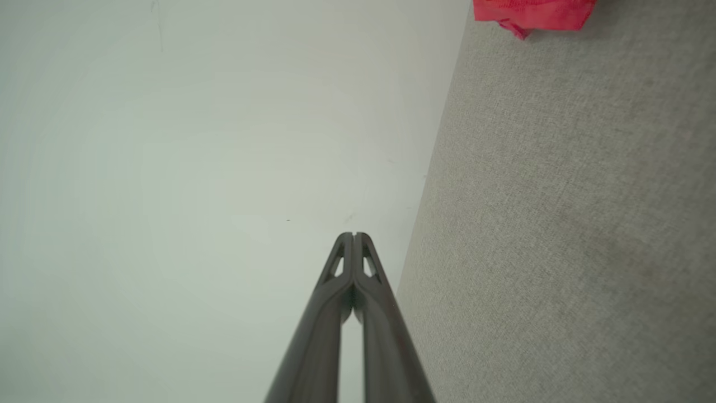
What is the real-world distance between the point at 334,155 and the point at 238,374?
2.523 feet

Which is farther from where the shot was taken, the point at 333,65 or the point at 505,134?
the point at 333,65

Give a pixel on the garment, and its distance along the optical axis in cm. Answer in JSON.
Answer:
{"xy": [531, 14], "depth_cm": 14.7}

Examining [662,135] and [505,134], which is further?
[505,134]

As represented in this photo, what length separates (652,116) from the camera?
11.0 cm

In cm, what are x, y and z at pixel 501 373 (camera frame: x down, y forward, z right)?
(10.6, 19.1, 10.1)

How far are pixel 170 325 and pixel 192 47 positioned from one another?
727mm

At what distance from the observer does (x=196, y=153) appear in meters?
0.65

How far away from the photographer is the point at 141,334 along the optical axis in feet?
2.69

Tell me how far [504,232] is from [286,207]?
600 mm

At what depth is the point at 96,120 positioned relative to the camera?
1.884 feet

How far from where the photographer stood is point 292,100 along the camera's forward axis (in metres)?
0.60

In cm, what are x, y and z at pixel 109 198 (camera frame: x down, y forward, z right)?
(-5.5, 63.2, -58.0)

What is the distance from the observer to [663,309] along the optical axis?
0.332ft

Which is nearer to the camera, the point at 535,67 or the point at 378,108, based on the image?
the point at 535,67

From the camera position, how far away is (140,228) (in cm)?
66.5

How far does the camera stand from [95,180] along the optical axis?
61.2 cm

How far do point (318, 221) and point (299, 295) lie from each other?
25.4 cm
